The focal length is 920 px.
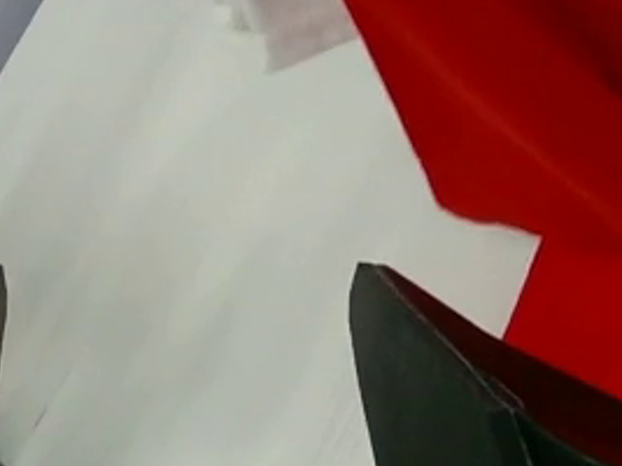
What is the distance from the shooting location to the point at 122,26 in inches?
29.06

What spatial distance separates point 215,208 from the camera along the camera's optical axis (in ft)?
2.005

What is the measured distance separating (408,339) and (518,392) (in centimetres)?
2.2

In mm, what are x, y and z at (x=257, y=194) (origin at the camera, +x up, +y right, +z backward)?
(26, -36, -596)

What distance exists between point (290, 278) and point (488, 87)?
297 mm

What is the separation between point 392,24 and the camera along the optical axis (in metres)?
0.260

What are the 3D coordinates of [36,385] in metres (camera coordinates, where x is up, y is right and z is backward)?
(-0.110, -0.198, -0.644)

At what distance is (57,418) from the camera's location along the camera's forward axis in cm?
62.2

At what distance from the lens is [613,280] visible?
446 millimetres

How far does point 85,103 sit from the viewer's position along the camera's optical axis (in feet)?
2.393

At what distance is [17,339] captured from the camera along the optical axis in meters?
0.673

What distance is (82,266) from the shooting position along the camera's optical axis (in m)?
0.662

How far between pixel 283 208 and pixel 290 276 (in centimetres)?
4.6

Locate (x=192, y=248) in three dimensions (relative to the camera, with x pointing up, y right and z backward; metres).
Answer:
(-0.010, -0.081, -0.610)

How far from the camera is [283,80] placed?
24.37 inches
